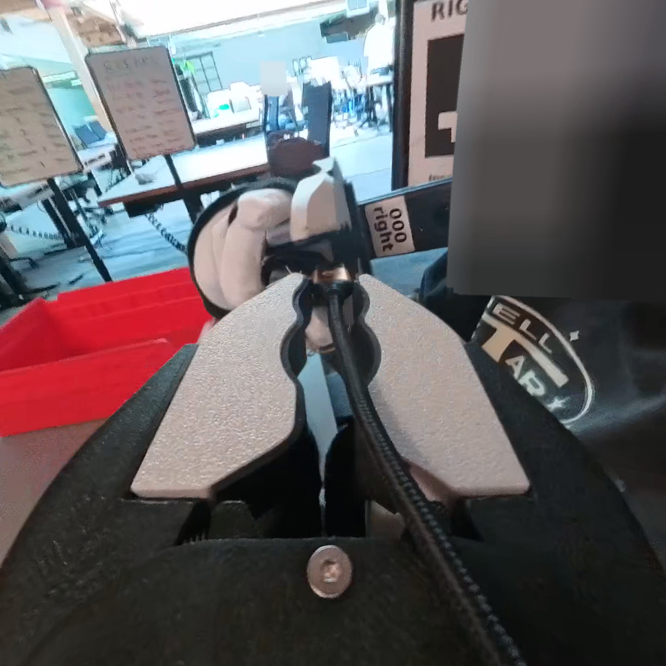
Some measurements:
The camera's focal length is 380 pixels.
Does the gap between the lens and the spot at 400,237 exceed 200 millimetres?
yes
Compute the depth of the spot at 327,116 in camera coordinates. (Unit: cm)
The spot at 327,116 sits about 193.9 centimetres away.
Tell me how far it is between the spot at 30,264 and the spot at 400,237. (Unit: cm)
Looks like 450.6 centimetres.
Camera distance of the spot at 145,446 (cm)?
Maybe 7.2 centimetres.
